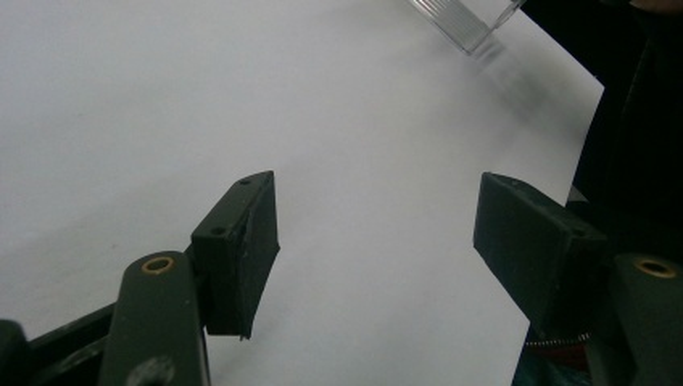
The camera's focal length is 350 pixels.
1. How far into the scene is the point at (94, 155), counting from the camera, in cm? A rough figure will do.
15 centimeters
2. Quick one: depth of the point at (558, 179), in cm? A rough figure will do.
31 centimeters
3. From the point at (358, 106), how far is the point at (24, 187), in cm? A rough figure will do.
18 centimeters
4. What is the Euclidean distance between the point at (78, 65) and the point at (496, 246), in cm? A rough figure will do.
20 centimeters
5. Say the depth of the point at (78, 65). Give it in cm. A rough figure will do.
17 centimeters
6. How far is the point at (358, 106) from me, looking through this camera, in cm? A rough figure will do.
24 centimeters
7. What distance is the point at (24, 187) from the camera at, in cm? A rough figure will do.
14 centimeters
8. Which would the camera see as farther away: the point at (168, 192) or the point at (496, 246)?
The point at (168, 192)
